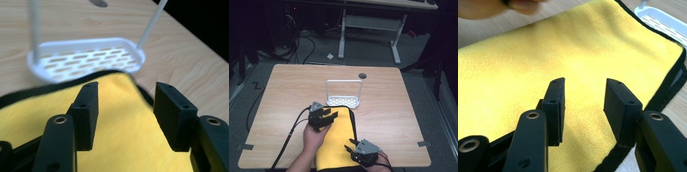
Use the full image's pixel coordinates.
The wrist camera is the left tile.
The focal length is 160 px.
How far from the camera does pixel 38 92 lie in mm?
138

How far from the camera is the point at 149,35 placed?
36.0 centimetres

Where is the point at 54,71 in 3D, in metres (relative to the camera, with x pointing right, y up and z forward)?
(-0.071, 0.017, 0.183)

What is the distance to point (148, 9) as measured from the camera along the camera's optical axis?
0.474m

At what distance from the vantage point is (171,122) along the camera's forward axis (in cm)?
7.9

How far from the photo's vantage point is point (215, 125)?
6.3cm

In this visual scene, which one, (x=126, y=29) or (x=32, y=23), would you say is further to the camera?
(x=126, y=29)

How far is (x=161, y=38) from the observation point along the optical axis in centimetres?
36.9

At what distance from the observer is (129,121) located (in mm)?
175

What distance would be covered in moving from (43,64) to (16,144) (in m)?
0.107

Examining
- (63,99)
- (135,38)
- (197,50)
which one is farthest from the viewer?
(197,50)

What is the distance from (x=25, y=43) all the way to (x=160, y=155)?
0.222 metres

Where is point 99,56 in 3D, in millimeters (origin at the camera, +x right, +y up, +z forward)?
(-22, 44, 229)

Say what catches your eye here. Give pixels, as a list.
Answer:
- tall wire handle (151, 24)

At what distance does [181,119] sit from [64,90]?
11.8 centimetres

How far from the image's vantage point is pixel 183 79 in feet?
0.948

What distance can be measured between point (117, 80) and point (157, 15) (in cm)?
10.3

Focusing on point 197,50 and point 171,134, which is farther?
point 197,50
